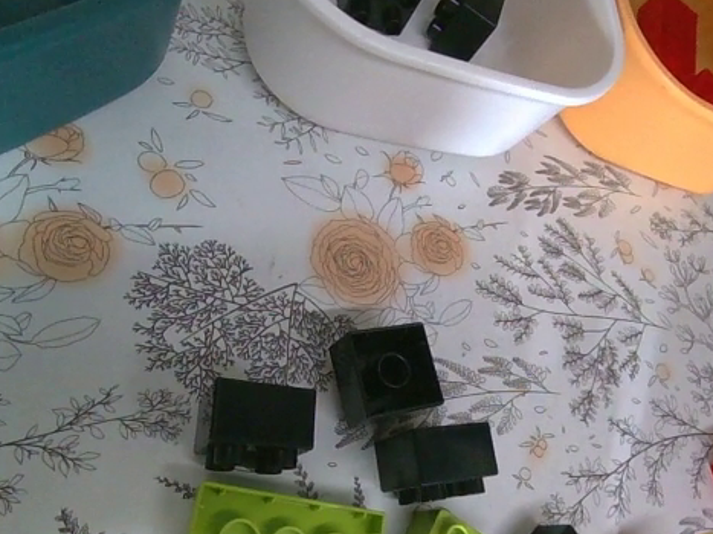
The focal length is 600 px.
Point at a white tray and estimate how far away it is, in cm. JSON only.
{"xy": [419, 101], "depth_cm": 23.1}
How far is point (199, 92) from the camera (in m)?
0.236
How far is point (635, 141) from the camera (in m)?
0.304
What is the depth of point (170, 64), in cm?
23.4
